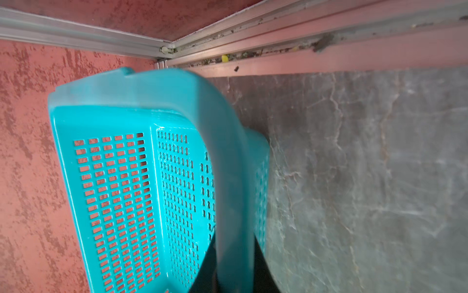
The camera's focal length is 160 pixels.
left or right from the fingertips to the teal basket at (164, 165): left
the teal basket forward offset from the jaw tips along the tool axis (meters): 0.15
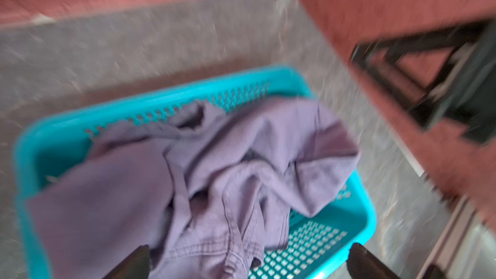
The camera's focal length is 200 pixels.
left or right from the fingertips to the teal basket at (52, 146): left
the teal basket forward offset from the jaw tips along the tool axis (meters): 0.12
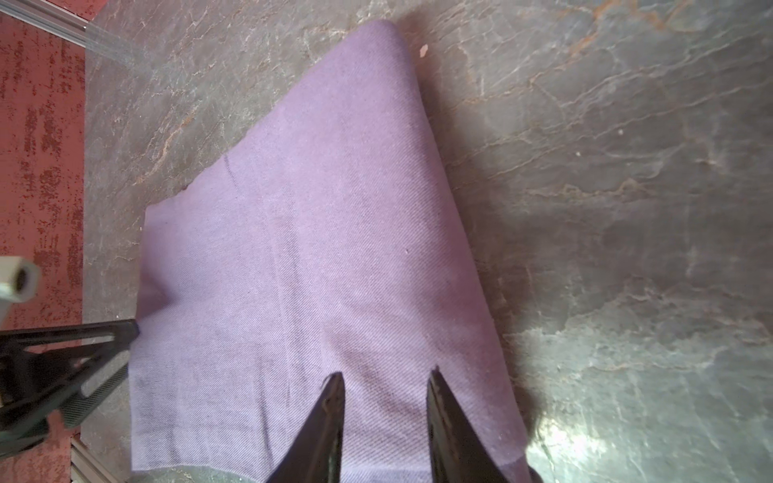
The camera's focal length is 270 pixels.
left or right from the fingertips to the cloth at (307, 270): left
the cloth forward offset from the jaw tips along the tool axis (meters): 0.08
